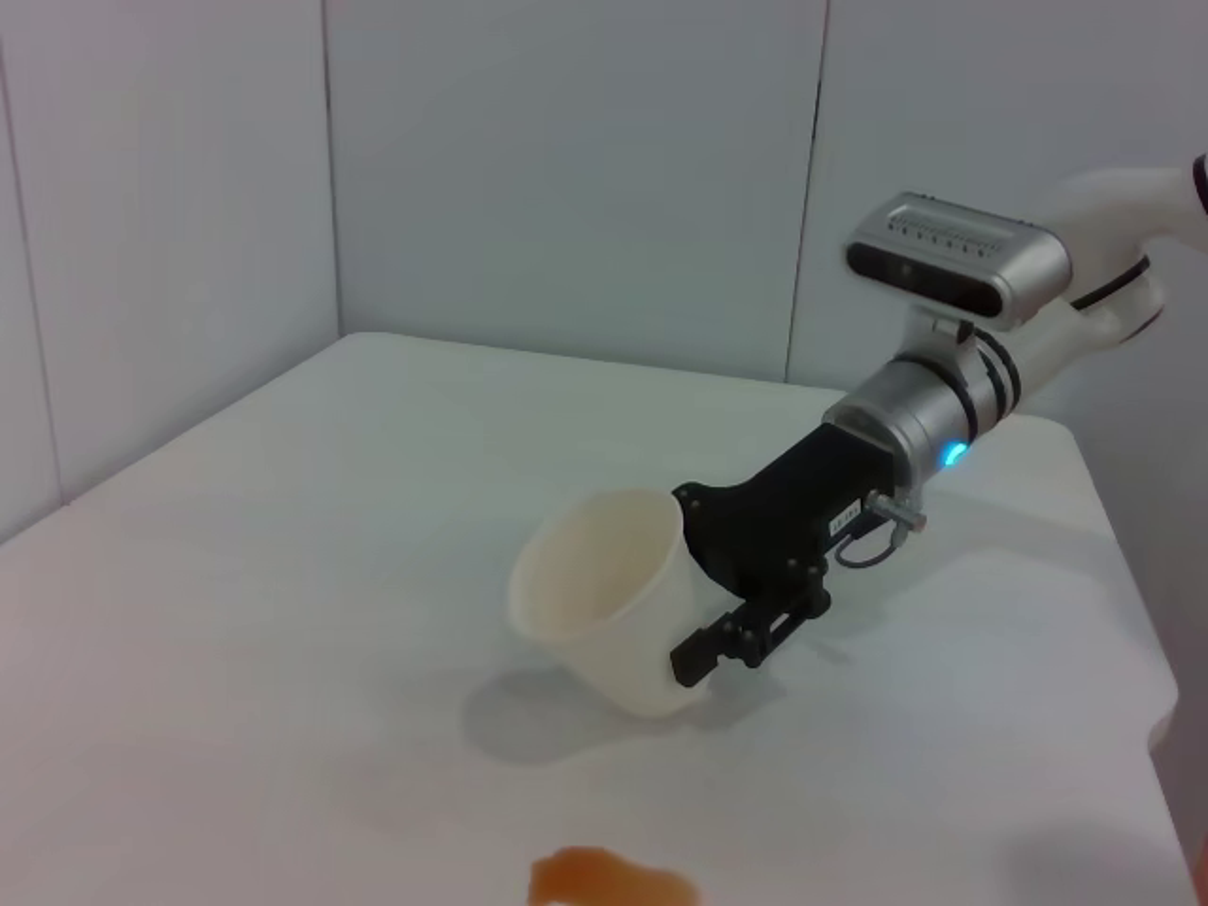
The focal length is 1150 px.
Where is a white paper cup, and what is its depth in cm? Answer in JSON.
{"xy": [601, 595], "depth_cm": 50.0}
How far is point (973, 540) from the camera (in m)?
0.693
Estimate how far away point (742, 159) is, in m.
0.859
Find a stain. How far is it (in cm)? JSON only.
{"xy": [580, 876], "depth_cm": 40.8}
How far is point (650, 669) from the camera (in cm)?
47.4
